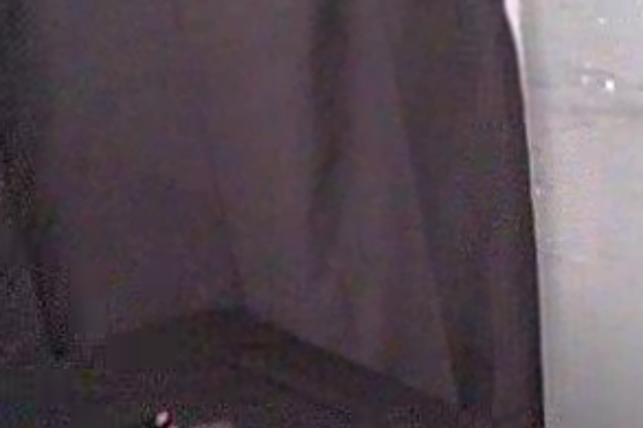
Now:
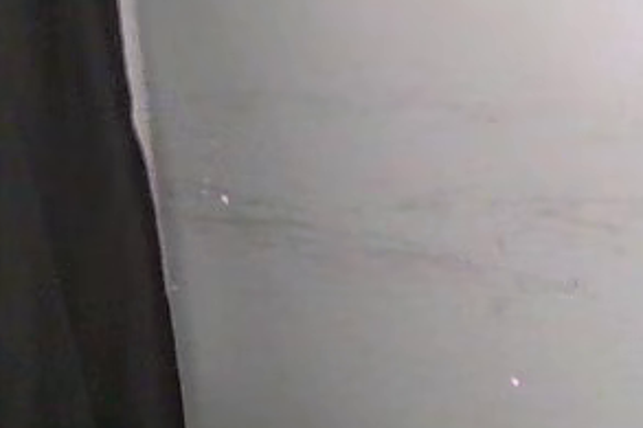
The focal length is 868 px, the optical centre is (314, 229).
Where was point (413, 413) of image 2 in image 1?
out of view
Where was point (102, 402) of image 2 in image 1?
[453, 313]
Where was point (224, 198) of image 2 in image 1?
[610, 84]
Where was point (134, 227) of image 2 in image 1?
[500, 120]
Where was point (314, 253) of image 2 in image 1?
out of view
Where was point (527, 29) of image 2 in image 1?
out of view
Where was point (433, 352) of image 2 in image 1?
out of view
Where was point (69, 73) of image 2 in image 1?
out of view
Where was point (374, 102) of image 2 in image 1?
out of view
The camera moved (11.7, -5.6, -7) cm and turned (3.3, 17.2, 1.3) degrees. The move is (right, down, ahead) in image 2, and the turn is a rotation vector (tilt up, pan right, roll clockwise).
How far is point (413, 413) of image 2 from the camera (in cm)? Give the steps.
Same point in image 1: out of view, so can't triangulate
Estimated depth ≈ 85.4 cm
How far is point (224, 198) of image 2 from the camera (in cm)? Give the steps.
Same point in image 1: (610, 84)
Lens distortion: small
Corrected for the turn = (610, 84) rotated by (-3.3, -17.2, -1.3) degrees = (335, 138)
Shift in x = 335 - 224 = 111 px
Pixels from centre = 335 - 314 = 21 px
Depth = (focal length × move right - pixels from centre × move ahead) / shift = (868 × 11.7 - 21 × (-7)) / 111 = (10155.6 - (-147)) / 111 = 10302.6 / 111 = 92.8 cm
